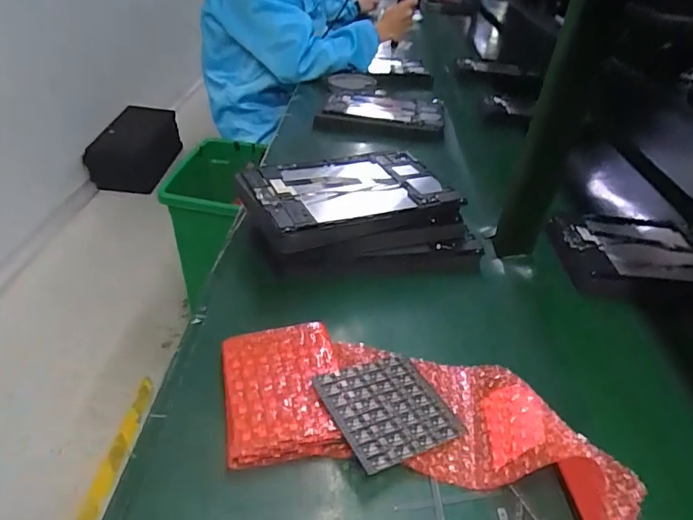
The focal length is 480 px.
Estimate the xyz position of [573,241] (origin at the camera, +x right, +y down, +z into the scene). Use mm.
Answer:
(296, -24, 620)

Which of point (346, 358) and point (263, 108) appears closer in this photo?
point (346, 358)

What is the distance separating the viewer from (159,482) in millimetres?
353

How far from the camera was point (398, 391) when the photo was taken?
1.386 feet

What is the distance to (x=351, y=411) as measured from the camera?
38.9 centimetres

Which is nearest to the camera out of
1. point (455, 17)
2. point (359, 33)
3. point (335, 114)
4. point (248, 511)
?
point (248, 511)

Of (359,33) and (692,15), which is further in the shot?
(692,15)

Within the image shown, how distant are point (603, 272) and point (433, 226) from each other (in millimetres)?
214

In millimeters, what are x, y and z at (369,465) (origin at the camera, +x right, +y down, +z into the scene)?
(17, 151, 352)

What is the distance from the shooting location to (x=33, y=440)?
1.042 m

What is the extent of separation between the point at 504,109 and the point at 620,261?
1.623ft

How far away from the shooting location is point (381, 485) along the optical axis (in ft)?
1.197

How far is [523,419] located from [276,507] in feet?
0.651

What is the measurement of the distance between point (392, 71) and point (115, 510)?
1.063 m

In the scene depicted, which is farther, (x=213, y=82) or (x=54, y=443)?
(x=213, y=82)

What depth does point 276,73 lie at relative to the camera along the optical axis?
3.683 feet

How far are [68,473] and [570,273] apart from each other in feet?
3.564

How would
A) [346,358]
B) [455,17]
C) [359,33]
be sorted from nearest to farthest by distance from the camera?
1. [346,358]
2. [359,33]
3. [455,17]

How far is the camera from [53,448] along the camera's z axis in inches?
41.47

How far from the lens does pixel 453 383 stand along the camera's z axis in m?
0.445

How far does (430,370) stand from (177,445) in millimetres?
230

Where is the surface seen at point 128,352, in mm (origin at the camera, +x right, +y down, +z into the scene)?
(-561, 237, 1227)

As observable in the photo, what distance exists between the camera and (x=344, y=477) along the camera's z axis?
36.5cm
